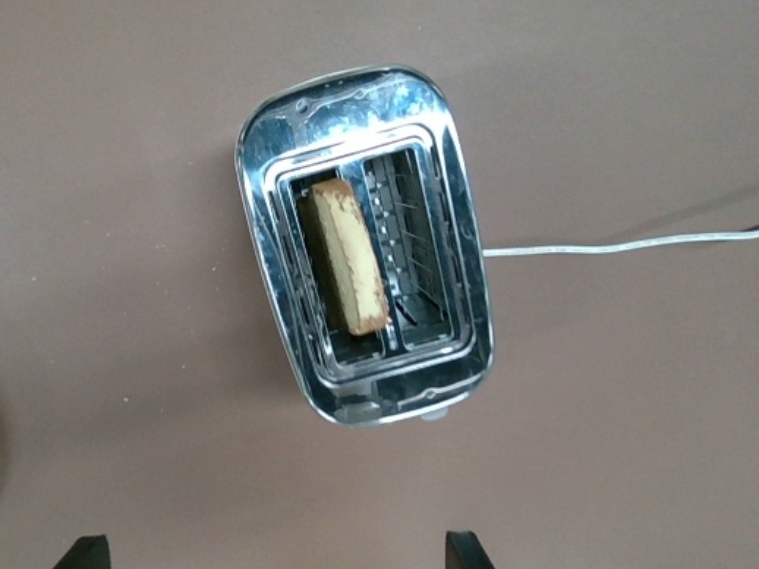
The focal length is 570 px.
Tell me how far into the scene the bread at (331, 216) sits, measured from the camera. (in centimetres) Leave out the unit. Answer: 36.0
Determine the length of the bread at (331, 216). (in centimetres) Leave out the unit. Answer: 10.3
